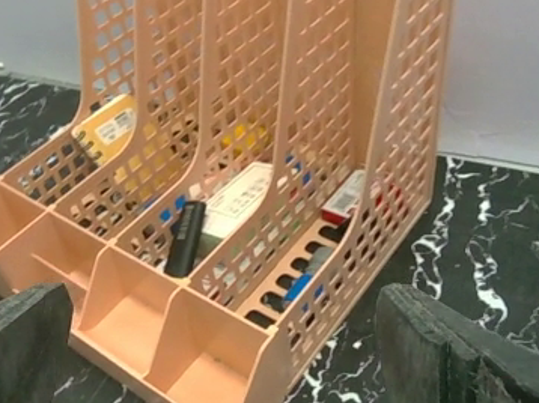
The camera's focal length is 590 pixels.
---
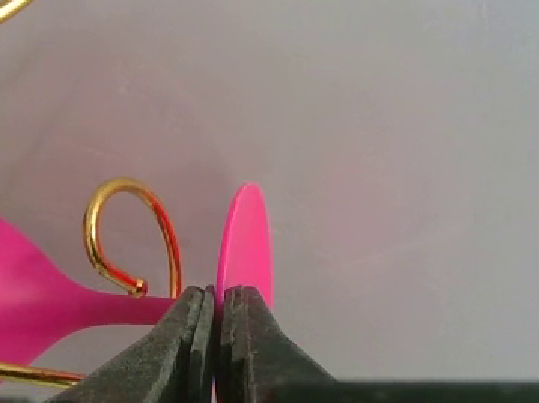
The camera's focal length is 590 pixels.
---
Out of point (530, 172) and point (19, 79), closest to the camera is point (530, 172).
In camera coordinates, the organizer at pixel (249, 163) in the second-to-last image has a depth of 59.2 cm.
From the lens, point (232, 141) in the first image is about 56.4 cm away.
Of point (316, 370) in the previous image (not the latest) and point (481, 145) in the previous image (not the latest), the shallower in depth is point (316, 370) in the previous image (not the latest).
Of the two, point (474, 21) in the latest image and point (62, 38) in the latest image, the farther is point (62, 38) in the latest image.
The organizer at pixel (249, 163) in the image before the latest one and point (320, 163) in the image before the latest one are 8.1 cm apart.
